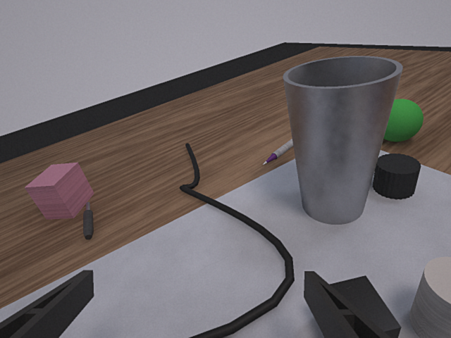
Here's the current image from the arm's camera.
Prompt: Is the gripper lined up with the cup at pixel (339, 130) to within 4 cm?
Response: no

Prompt: closest to fingertips? the block at pixel (60, 191) / the cap at pixel (396, 176)
Response: Closest is the cap.

Prompt: From where this photo was taken, how far away is the ball at pixel (404, 120) in cm? No need to be exact.
Response: Maybe 26 cm.

Prompt: How far off is the pen at pixel (280, 151) from the fingertips in each gripper direction in cm? No need to be exact.
Response: Approximately 7 cm to the right, 5 cm up and 19 cm forward.

Prompt: In the wrist cam, what up/down offset separates the end effector's pointing axis from the ball at pixel (404, 120) in cm? No need to be exact.
Response: A correction of 8 cm up.

Prompt: How far should the end effector advance along its axis to be level with the cup at pixel (339, 130) in cm? No need to be exact.
Response: That'd be 5 cm.

Prompt: sideways offset the plug at pixel (88, 222) vs gripper
(in cm) No need to be exact.
Response: 11 cm to the left, roughly.

Prompt: fingertips to the plug at pixel (88, 222), forward component along the gripper's pointing direction only in cm? No need to be exact.
Response: Approximately 13 cm.

